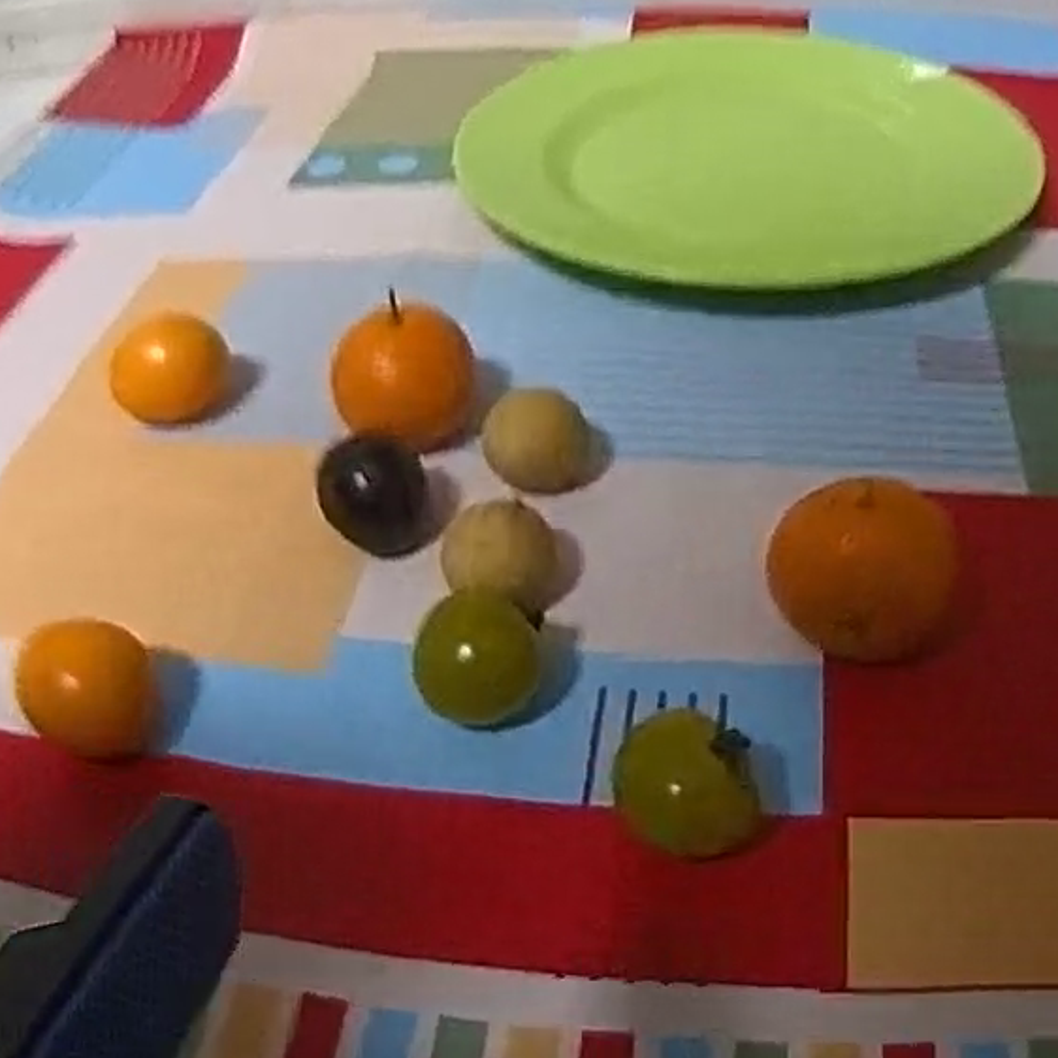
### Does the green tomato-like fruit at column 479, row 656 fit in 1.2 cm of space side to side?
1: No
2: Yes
1: No

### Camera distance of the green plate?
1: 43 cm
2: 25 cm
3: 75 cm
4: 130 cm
1: 43 cm

